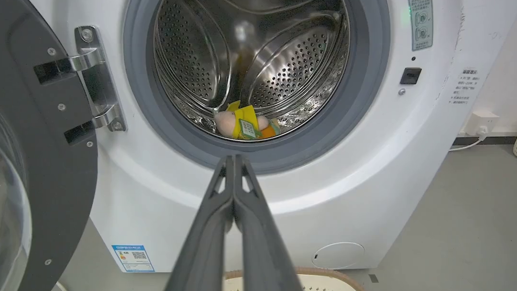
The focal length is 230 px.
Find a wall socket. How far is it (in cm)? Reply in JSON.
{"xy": [484, 119], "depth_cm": 88.3}
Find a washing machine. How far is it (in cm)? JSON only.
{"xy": [91, 70], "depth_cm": 29.1}
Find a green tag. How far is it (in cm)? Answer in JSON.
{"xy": [248, 133], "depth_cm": 48.1}
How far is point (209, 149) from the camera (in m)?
0.392
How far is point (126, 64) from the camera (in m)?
0.295
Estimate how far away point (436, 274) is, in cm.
54.8
